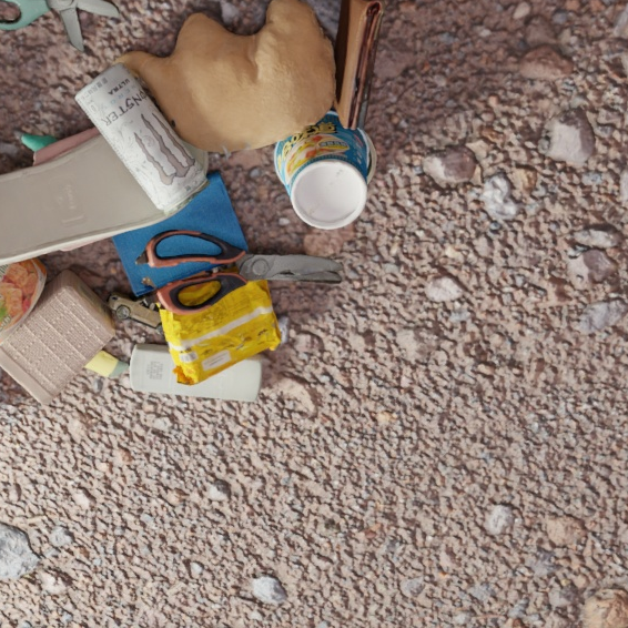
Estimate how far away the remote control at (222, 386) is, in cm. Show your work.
Opposite edges: (128, 366), (261, 378)
Real size across the line of sight ~ 15.2 cm
Size in the image = sqrt((261 - 128)**2 + (378 - 366)**2) = 134 px
Focal length ~ 1020 px
Distance = focal length * real size / size in the image = 1020 * 15.2 / 134 = 115.7 cm
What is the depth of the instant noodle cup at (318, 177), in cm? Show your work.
Opposite edges: (304, 129), (357, 218)
Real size across the line of sight ~ 10.0 cm
Size in the image = sqrt((357 - 304)**2 + (218 - 129)**2) = 104 px
Distance = focal length * real size / size in the image = 1020 * 10.0 / 104 = 98.1 cm
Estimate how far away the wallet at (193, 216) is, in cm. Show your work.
Opposite edges: (123, 268), (234, 208)
Real size across the line of sight ~ 13.4 cm
Size in the image = sqrt((234 - 123)**2 + (268 - 208)**2) = 126 px
Distance = focal length * real size / size in the image = 1020 * 13.4 / 126 = 108.5 cm
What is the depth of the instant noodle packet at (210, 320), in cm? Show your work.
Opposite edges: (164, 337), (272, 306)
Real size across the line of sight ~ 12.1 cm
Size in the image = sqrt((272 - 164)**2 + (337 - 306)**2) = 112 px
Distance = focal length * real size / size in the image = 1020 * 12.1 / 112 = 110.2 cm
